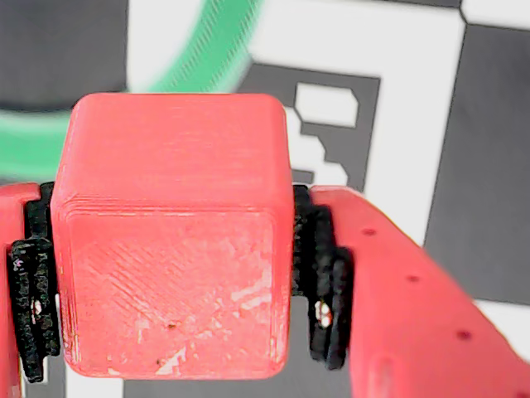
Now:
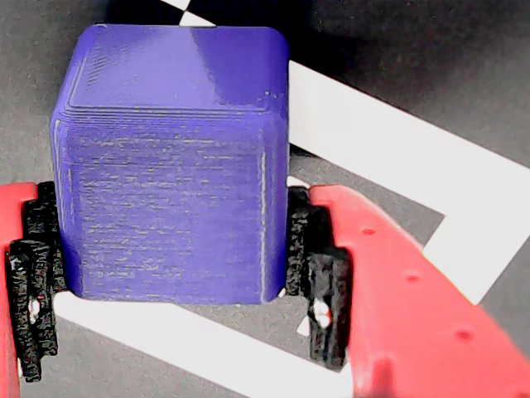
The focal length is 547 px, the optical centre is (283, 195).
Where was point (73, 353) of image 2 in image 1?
out of view
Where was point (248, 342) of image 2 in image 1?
out of view
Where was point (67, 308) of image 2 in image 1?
out of view
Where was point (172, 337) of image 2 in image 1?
out of view
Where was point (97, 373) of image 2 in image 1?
out of view
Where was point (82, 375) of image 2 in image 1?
out of view
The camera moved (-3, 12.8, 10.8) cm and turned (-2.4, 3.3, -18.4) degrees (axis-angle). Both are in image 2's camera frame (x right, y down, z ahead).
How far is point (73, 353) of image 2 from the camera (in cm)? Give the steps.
Match in image 1: out of view, so can't triangulate
Depth by eye ≈ 8.8 cm
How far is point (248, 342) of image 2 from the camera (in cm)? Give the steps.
Match in image 1: out of view, so can't triangulate
Depth by eye ≈ 8.3 cm
